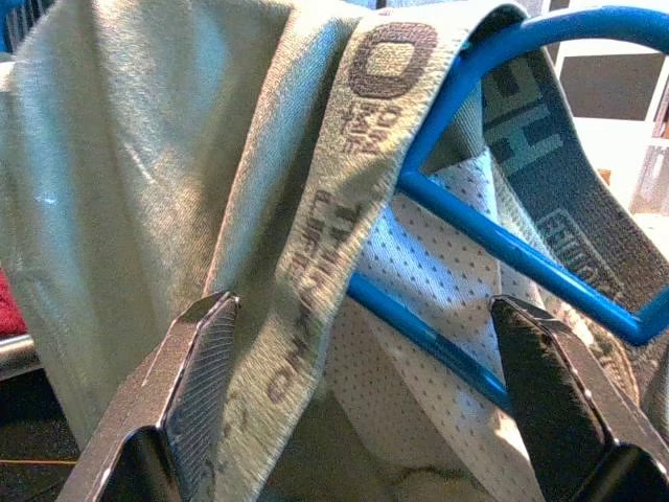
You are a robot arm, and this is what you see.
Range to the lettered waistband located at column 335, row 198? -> 9.9 centimeters.
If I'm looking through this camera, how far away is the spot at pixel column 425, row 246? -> Its depth is about 11.7 centimeters.
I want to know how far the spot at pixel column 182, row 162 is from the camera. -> The camera is 12.1 centimeters from the spot at pixel column 182, row 162.
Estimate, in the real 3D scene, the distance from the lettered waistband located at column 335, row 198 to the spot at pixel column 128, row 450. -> roughly 6.3 centimeters
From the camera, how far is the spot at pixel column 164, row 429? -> 6.6 centimeters.
